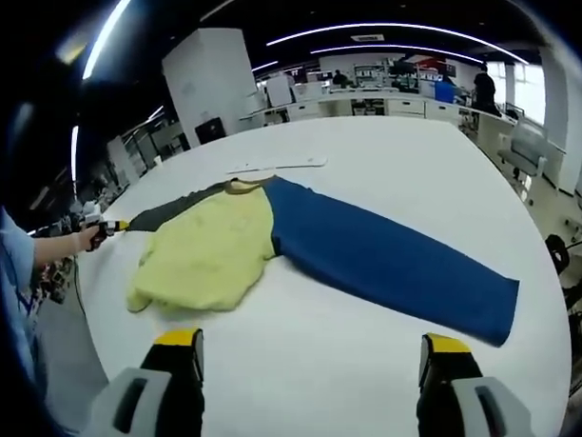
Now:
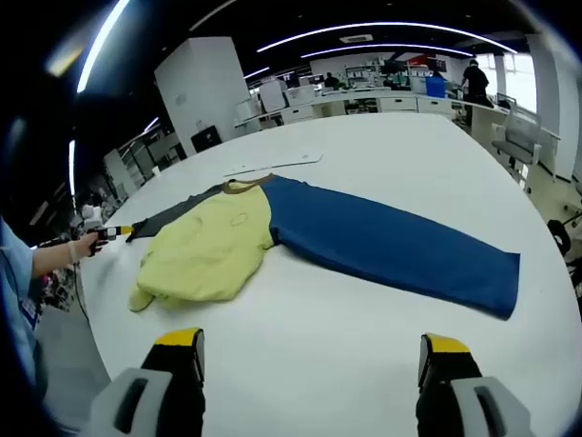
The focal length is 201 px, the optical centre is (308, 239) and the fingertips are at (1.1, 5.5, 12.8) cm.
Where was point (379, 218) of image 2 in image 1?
[382, 233]
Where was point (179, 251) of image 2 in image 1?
[179, 254]
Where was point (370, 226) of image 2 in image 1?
[373, 241]
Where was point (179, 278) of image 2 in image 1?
[179, 283]
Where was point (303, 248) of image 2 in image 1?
[305, 262]
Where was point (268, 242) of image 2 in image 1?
[269, 252]
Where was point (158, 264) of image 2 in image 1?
[157, 265]
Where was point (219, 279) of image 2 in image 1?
[219, 287]
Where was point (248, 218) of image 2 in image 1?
[250, 223]
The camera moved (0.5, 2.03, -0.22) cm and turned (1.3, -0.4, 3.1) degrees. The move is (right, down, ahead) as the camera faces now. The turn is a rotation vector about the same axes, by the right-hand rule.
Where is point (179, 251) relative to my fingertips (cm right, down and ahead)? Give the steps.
Match in image 1: (179, 254)
Lens distortion: too large to triangulate
Depth ≈ 24.9 cm
Right of the camera ≈ -18.8 cm
Down from the camera ≈ 1.7 cm
Offset = (right, down, depth) - fingertips = (-18.8, 1.7, 24.9) - (1.1, 5.5, 12.8) = (-19.9, -3.8, 12.1) cm
Between the fingers? no
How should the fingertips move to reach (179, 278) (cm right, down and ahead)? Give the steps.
Match in image 1: (179, 283)
Lens distortion: too large to triangulate
Depth ≈ 20.8 cm
Right of the camera ≈ -15.9 cm
Down from the camera ≈ 4.7 cm
Offset = (right, down, depth) - fingertips = (-15.9, 4.7, 20.8) - (1.1, 5.5, 12.8) = (-17.0, -0.8, 8.0) cm
Between the fingers? no
